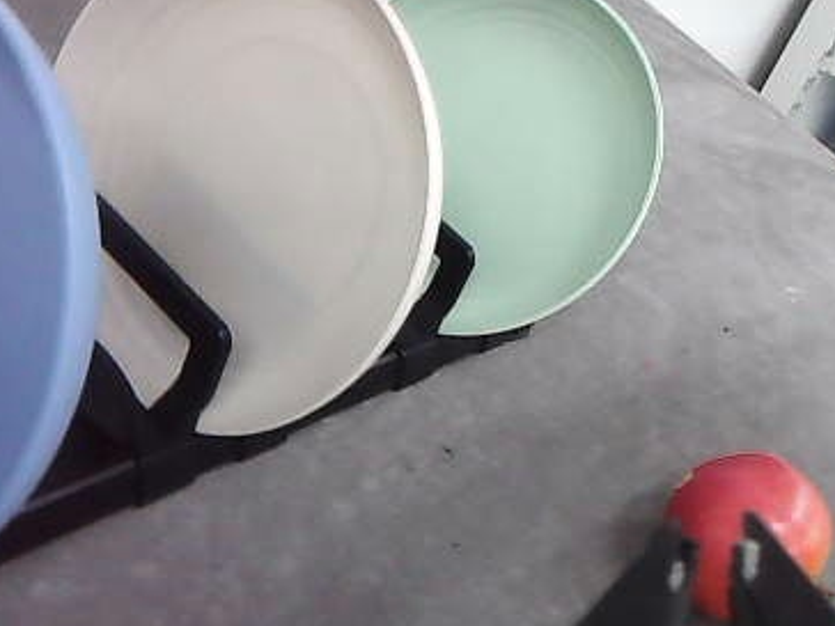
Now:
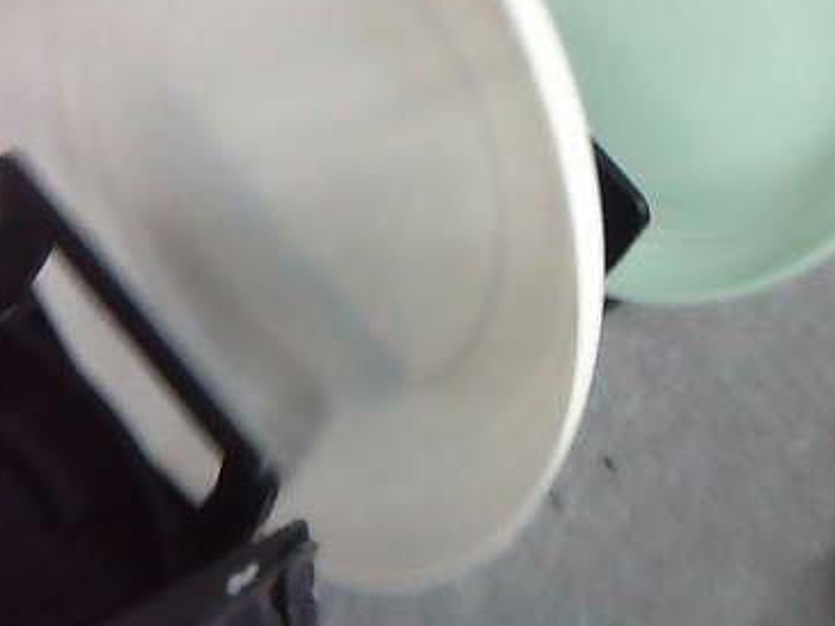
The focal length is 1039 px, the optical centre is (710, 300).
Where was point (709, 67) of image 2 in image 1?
[516, 195]
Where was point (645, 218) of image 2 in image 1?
[472, 263]
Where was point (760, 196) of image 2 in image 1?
[552, 267]
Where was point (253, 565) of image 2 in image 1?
on the gripper
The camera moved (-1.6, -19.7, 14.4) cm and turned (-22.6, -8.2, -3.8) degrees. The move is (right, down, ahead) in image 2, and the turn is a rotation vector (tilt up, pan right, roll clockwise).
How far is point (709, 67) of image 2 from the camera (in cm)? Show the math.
In image 1: (516, 195)
Lens distortion: small
Without the rotation = (516, 195) rotated by (22.6, 8.2, 3.8) degrees = (676, -265)
Disparity in y = -265 - 67 = -332 px
Pixels from centre = -265 - 300 = -565 px
Depth = (focal length * move down - pixels from centre * move ahead) / disparity = (1039 * (-19.7) - (-565) * 14.4) / (-332) = (-20468.3 - (-8136)) / (-332) = -12332.3 / (-332) = 37.1 cm
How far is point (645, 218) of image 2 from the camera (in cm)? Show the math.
In image 1: (472, 263)
Lens distortion: small
Without the rotation = (472, 263) rotated by (22.6, 8.2, 3.8) degrees = (628, -183)
Disparity in y = -183 - 218 = -401 px
Pixels from centre = -183 - 300 = -483 px
Depth = (focal length * move down - pixels from centre * move ahead) / disparity = (1039 * (-19.7) - (-483) * 14.4) / (-401) = (-20468.3 - (-6955.2)) / (-401) = -13513.1 / (-401) = 33.7 cm
